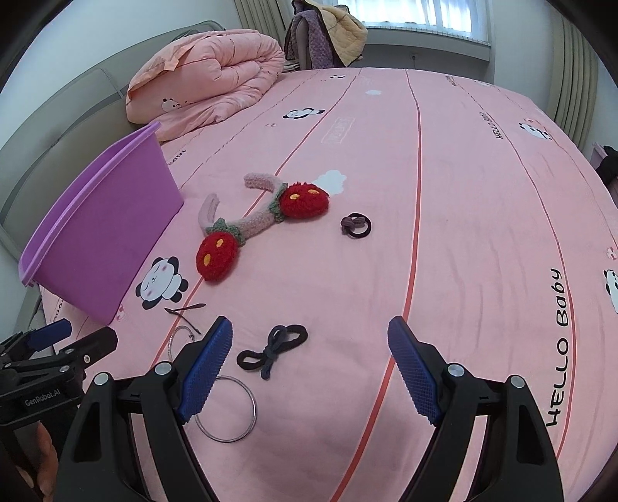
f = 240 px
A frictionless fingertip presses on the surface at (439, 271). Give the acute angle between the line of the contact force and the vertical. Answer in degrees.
0 deg
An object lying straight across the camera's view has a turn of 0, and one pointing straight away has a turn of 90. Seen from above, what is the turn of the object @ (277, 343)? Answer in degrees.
34 deg
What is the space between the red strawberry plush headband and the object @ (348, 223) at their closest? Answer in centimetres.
3 cm
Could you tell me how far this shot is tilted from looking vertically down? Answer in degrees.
40 deg
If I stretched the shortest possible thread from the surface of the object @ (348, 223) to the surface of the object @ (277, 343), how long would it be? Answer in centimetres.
13 cm
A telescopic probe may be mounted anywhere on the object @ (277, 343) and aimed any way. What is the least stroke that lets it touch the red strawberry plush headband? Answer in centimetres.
10 cm
